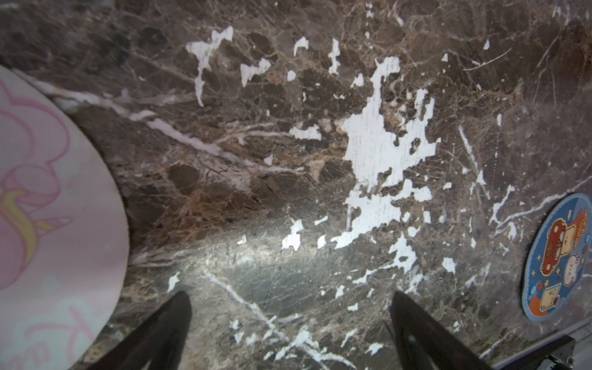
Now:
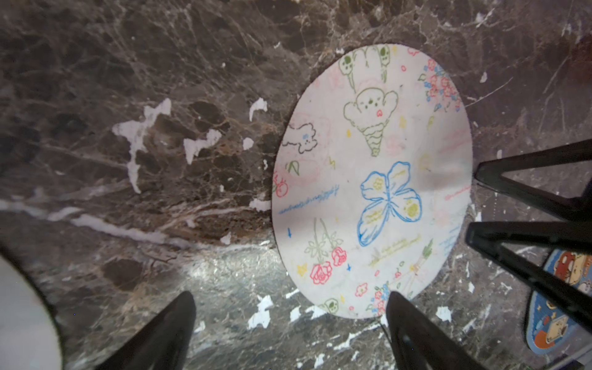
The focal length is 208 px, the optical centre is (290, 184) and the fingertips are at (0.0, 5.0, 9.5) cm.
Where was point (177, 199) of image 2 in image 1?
[231, 116]
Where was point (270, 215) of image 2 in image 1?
[306, 144]
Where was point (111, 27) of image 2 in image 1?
out of view
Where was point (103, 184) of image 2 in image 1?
[174, 94]
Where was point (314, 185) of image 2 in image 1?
[340, 123]
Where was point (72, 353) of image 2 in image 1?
[136, 246]
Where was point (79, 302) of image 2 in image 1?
[146, 198]
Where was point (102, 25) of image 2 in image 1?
out of view
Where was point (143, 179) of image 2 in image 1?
[206, 95]
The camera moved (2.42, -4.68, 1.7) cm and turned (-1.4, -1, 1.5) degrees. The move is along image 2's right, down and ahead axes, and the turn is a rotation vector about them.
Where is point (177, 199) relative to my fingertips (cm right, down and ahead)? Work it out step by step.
In image 1: (231, 116)
Lens distortion: small
Without the rotation = (231, 116) rotated by (1.4, 1, -1.5) degrees = (233, 112)
Parallax in y = 112 − 199 = -87 px
Pixels from centre = 112 − 184 = -72 px
Depth = (focal length × move down − pixels from centre × move ahead) ÷ parallax = (208 × (-4.68) − (-72) × 1.7) ÷ (-87) = (-973.44 − (-122.4)) ÷ (-87) = -851.04 ÷ (-87) = 9.8 cm
Right of the camera = (x − centre x) × depth ÷ focal length = (177 − 290) × 9.8 ÷ 208 = -5.3 cm
Down from the camera = (y − centre y) × depth ÷ focal length = (199 − 184) × 9.8 ÷ 208 = 0.7 cm
Offset = (right, down, depth) − fingertips = (-5.3, 0.7, 9.8) − (0.0, 5.0, 9.5) = (-5.3, -4.3, 0.3) cm
Would closing now pinch that exact spot? no
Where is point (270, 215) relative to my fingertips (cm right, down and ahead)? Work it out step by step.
In image 1: (306, 144)
Lens distortion: small
Without the rotation = (306, 144) rotated by (1.4, 1, -1.5) degrees = (309, 138)
Parallax in y = 138 − 215 = -77 px
Pixels from centre = 138 − 184 = -46 px
Depth = (focal length × move down − pixels from centre × move ahead) ÷ parallax = (208 × (-4.68) − (-46) × 1.7) ÷ (-77) = (-973.44 − (-78.2)) ÷ (-77) = -895.24 ÷ (-77) = 11.6 cm
Right of the camera = (x − centre x) × depth ÷ focal length = (270 − 290) × 11.6 ÷ 208 = -1.1 cm
Down from the camera = (y − centre y) × depth ÷ focal length = (215 − 184) × 11.6 ÷ 208 = 1.7 cm
Offset = (right, down, depth) − fingertips = (-1.1, 1.7, 11.6) − (0.0, 5.0, 9.5) = (-1.1, -3.3, 2.1) cm
Would closing now pinch that exact spot? no
